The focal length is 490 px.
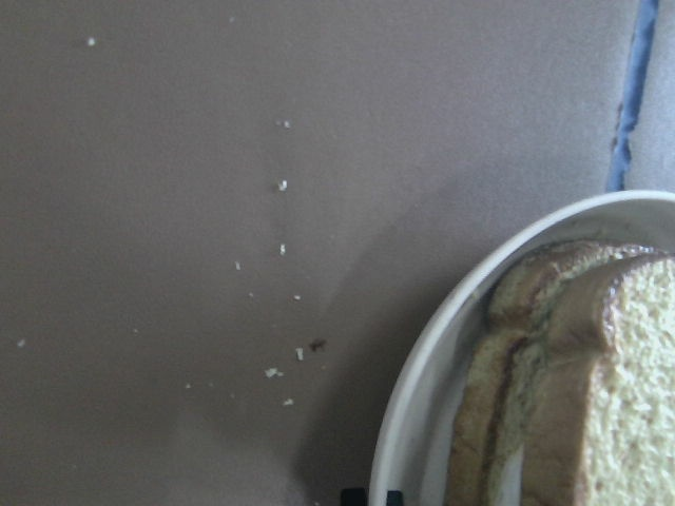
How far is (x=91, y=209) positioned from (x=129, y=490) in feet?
0.260

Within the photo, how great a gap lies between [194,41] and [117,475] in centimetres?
12.3

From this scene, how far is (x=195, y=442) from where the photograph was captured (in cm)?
14.3

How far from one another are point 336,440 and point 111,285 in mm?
84

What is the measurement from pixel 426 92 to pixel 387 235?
4.9cm

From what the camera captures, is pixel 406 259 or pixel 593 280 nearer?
pixel 593 280

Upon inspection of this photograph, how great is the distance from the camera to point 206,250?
140mm

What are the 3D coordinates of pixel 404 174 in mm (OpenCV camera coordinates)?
(22, -27, 160)

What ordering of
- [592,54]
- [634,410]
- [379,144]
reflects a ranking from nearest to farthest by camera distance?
[634,410] → [379,144] → [592,54]

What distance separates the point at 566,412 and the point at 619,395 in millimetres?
14

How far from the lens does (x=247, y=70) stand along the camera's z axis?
0.140 metres

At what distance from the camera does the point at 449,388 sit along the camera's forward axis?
16.6cm

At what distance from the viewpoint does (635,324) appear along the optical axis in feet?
0.431

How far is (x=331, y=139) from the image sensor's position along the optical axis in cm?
15.1

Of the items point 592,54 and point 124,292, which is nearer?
point 124,292

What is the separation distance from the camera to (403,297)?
0.535 ft

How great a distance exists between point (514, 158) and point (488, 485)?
109mm

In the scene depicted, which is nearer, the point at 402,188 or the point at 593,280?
the point at 593,280

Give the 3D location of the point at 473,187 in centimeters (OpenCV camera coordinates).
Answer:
(4.7, -2.4, 16.9)

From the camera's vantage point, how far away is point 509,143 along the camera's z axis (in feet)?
0.569

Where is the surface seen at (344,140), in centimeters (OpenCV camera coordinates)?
(0.2, -3.6, 15.2)

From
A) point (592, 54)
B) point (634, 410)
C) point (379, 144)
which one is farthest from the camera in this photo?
point (592, 54)

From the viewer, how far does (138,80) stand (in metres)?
0.131
